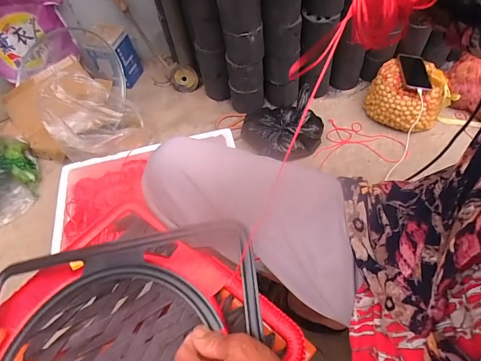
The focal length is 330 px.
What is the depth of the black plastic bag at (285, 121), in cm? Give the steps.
Edge pixels: (254, 151), (320, 117)
Actual size ≈ 20.5 cm
Size in the image = sqrt((320 - 254)^2 + (151 - 117)^2) = 74 px
Distance = focal length * actual size / size in the image = 330 * 20.5 / 74 = 91.4 cm
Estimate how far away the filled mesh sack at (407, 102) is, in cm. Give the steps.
Edge pixels: (364, 96), (458, 96)
Actual size ≈ 27.4 cm
Size in the image = 458 - 364 = 94 px
Distance = focal length * actual size / size in the image = 330 * 27.4 / 94 = 96.2 cm
